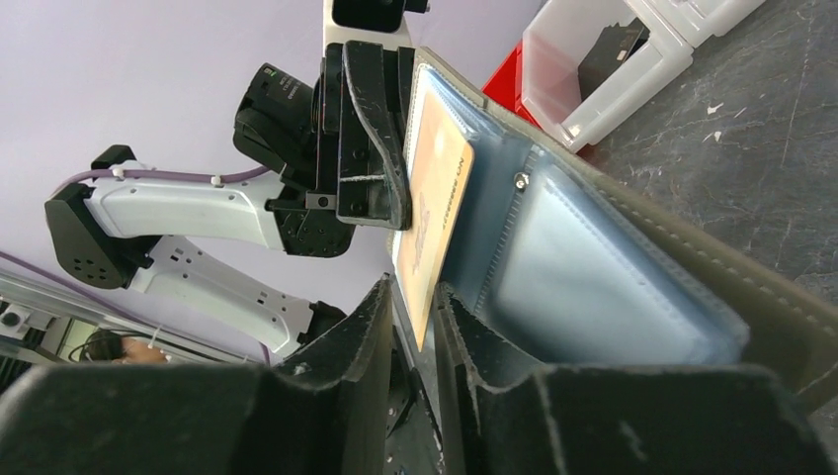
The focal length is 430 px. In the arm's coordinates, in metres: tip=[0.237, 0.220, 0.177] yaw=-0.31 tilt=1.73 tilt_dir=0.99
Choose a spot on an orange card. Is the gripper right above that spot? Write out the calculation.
Orange card: pixel (444, 153)
Where the gripper would land: (727, 435)
Offset right in the picture ≈ 0.042 m, ignoring height (the point only appears left of the landing spot because of the viewpoint)
Offset up in the picture ≈ 0.016 m
Picture right, in the arm's axes = (cos(yaw), sin(yaw)) = (cos(-0.31), sin(-0.31)) = (0.952, -0.305)
Picture up, in the arm's axes = (-sin(yaw), cos(yaw)) = (0.305, 0.952)
Move = offset right × picture right + offset up × picture up = 0.042 × (0.952, -0.305) + 0.016 × (0.305, 0.952) = (0.045, 0.002) m
Target = tip + move = (0.237, 0.220) + (0.045, 0.002) = (0.282, 0.222) m
Distance to move = √(0.045² + 0.002²) = 0.045 m
Lined up (within 0.02 m)? 0.045 ≥ 0.02, so no
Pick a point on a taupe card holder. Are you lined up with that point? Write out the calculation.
Taupe card holder: pixel (731, 289)
Where the gripper would land: (727, 435)
Offset right in the picture ≈ 0.070 m
Offset up in the picture ≈ -0.053 m, ignoring height (the point only appears above the landing spot because of the viewpoint)
Picture right, in the arm's axes = (cos(yaw), sin(yaw)) = (cos(-0.31), sin(-0.31)) = (0.952, -0.305)
Picture up, in the arm's axes = (-sin(yaw), cos(yaw)) = (0.305, 0.952)
Move = offset right × picture right + offset up × picture up = 0.070 × (0.952, -0.305) + (-0.053) × (0.305, 0.952) = (0.050, -0.072) m
Target = tip + move = (0.237, 0.220) + (0.050, -0.072) = (0.287, 0.148) m
Distance to move = √(0.050² + (-0.072)²) = 0.088 m
Lined up (within 0.02 m)? 0.088 ≥ 0.02, so no
